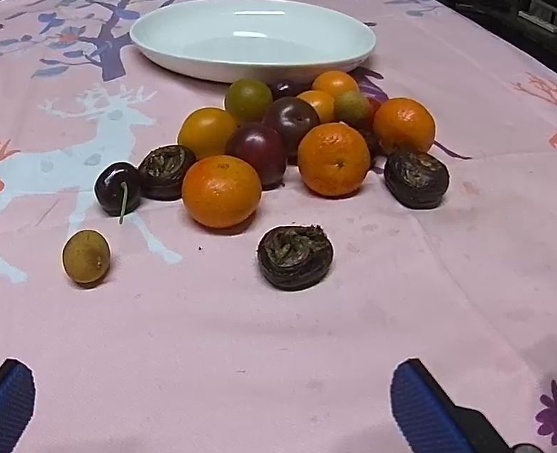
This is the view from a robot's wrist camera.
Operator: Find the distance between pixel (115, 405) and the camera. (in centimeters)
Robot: 15.8cm
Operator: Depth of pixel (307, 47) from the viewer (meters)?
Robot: 0.456m
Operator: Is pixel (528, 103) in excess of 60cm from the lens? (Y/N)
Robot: N
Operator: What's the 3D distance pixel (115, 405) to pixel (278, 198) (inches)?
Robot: 6.0in
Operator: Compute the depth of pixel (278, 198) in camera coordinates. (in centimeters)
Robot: 26.3cm
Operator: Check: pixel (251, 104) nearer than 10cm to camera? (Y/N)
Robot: N
